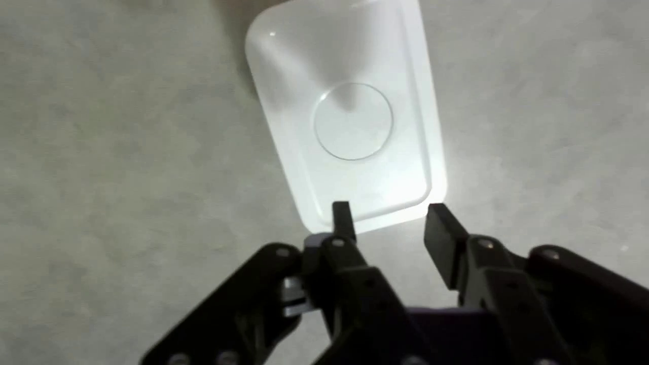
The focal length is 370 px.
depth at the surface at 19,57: 0.38 m
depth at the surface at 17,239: 0.46 m
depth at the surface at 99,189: 0.44 m
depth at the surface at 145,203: 0.44 m
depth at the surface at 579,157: 0.43 m
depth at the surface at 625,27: 0.37 m
